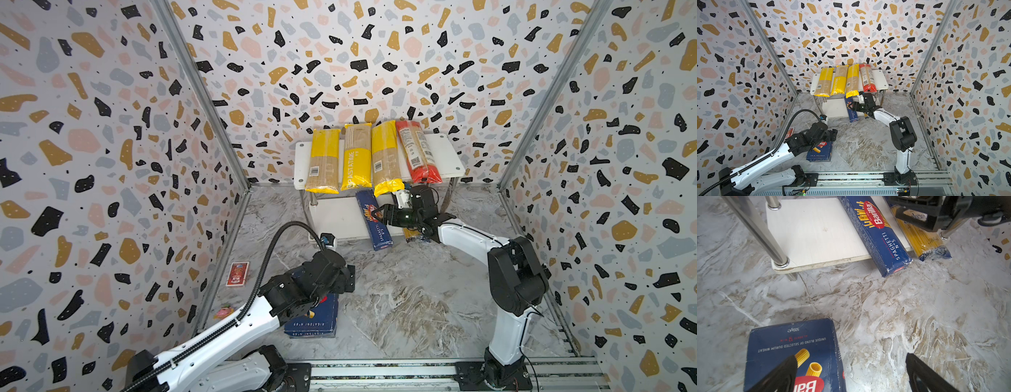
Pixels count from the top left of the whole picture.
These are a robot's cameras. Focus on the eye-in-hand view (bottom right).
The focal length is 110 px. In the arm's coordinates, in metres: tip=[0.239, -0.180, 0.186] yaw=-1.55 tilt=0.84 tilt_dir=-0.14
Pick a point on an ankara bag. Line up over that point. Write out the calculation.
Ankara bag: pixel (919, 239)
Going straight down, the gripper lands at: (839, 348)
Error right in the image ≈ 0.195 m
Error up in the image ≈ 0.246 m
Image right, in the arm's axes = (cos(yaw), sin(yaw)) = (cos(-1.55), sin(-1.55)) = (0.021, -1.000)
Image up, in the arm's axes = (-sin(yaw), cos(yaw)) = (1.000, 0.021)
Move = error right · image right + error up · image up = 0.195 · (0.021, -1.000) + 0.246 · (1.000, 0.021) = (0.250, -0.190) m
Goal = tip + move = (0.239, -0.180) + (0.250, -0.190) = (0.489, -0.370) m
Distance to move = √(0.250² + (-0.190)²) = 0.314 m
Lined up before the move (within 0.02 m)? 0.314 ≥ 0.02, so no
